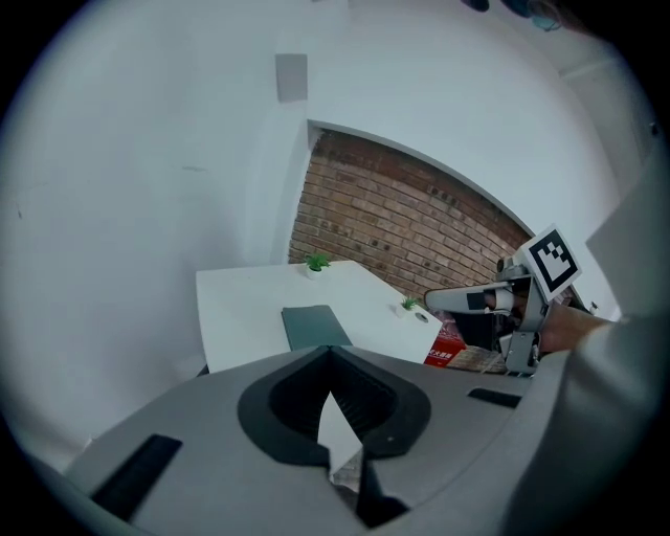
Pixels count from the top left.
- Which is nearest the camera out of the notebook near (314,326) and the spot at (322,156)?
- The notebook near (314,326) is in front.
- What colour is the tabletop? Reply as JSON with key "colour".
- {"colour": "white"}
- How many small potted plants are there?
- Two potted plants
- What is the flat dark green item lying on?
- On the table
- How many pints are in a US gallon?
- There are 8 US pints in a US gallon.
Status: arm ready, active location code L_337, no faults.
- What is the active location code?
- The active location code is L_337.
